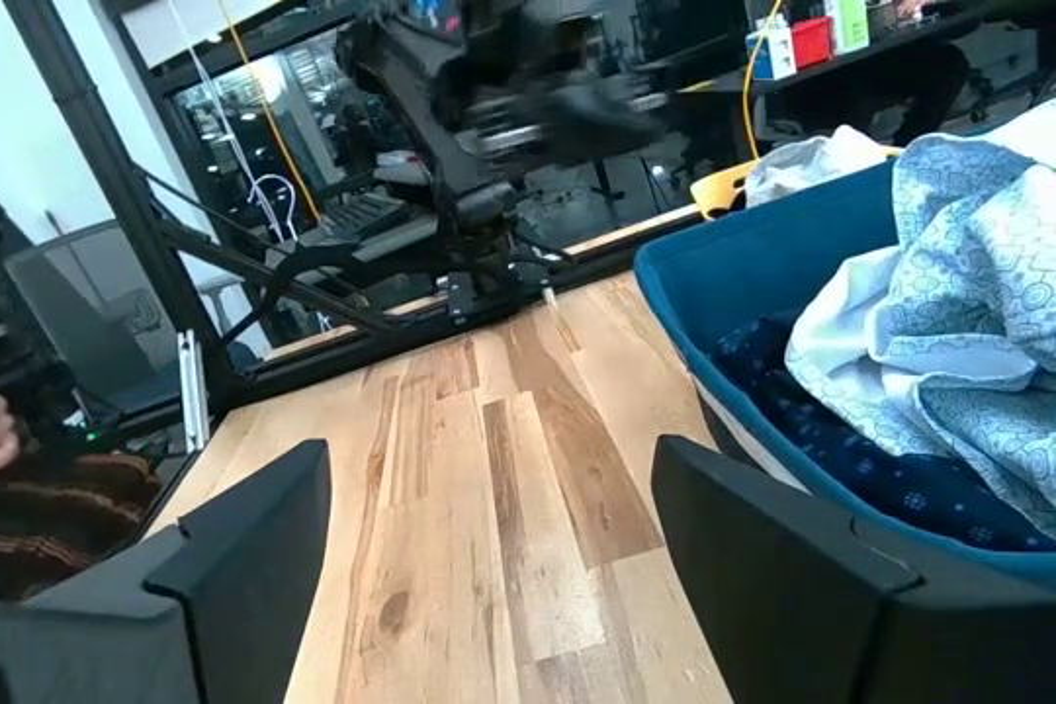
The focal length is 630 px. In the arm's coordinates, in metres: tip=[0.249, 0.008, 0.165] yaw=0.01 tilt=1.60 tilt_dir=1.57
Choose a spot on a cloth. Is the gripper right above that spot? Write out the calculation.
Cloth: at (924, 339)
Going straight down, the gripper lands: below the image
Gap right in the image ≈ 0.144 m
Gap up in the image ≈ 0.118 m
Image right, in the arm's axes = (cos(yaw), sin(yaw)) = (cos(0.01), sin(0.01)) = (1.000, 0.010)
Image up, in the arm's axes = (-sin(yaw), cos(yaw)) = (-0.010, 1.000)
Move = gap right × image right + gap up × image up = 0.144 × (1.000, 0.010) + 0.118 × (-0.010, 1.000) = (0.143, 0.119) m
New position = tip + move = (0.249, 0.008) + (0.143, 0.119) = (0.392, 0.127) m
Distance to move = √(0.143² + 0.119²) = 0.186 m
Lined up (within 0.02 m)? 0.186 ≥ 0.02, so no
